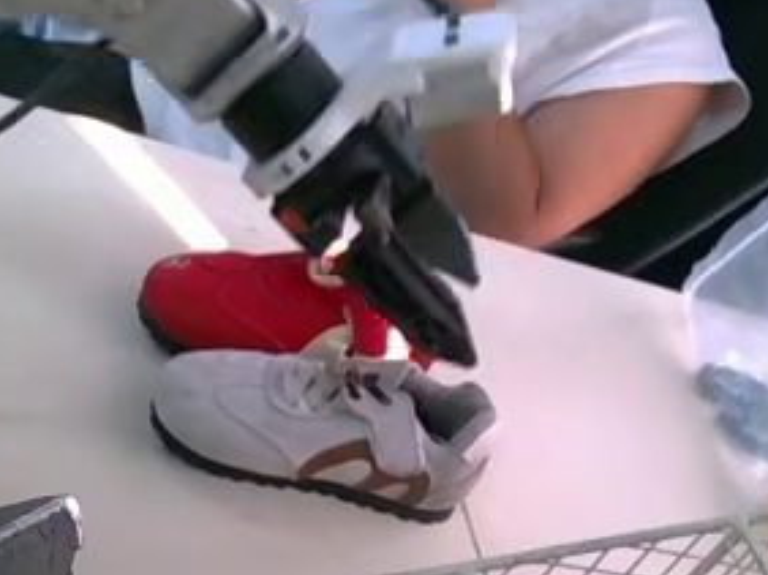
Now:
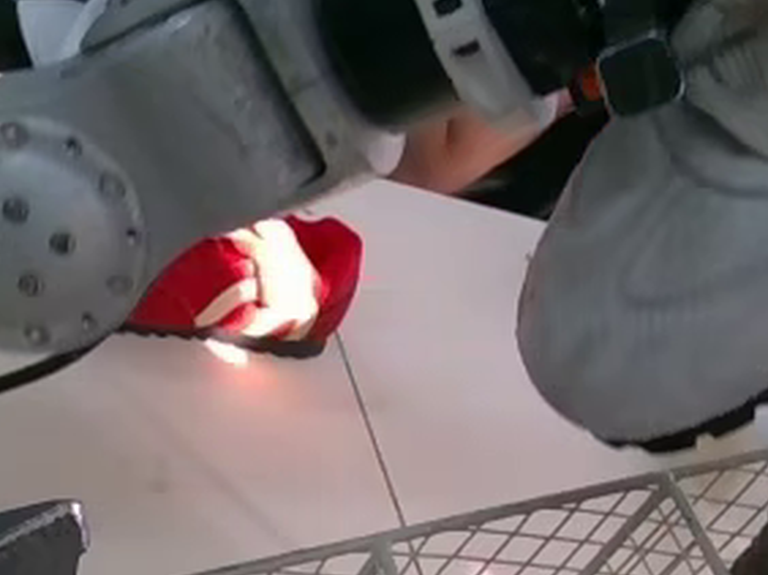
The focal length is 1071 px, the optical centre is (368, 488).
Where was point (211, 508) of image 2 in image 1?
[301, 539]
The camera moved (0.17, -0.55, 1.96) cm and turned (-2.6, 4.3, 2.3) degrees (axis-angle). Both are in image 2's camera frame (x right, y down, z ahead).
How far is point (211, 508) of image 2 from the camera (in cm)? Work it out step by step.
Same point in image 1: (301, 539)
Lens distortion: small
Corrected for the turn = (301, 539) rotated by (2.6, -4.3, -2.3) degrees = (221, 495)
Disparity in y = 495 - 508 = -13 px
Pixels from centre = 495 - 488 = 7 px
Depth = (focal length * move down - pixels from centre * move ahead) / disparity = (1071 * (-0.55) - 7 * 1.96) / (-13) = (-589.05 - 13.72) / (-13) = -602.77 / (-13) = 46.4 cm
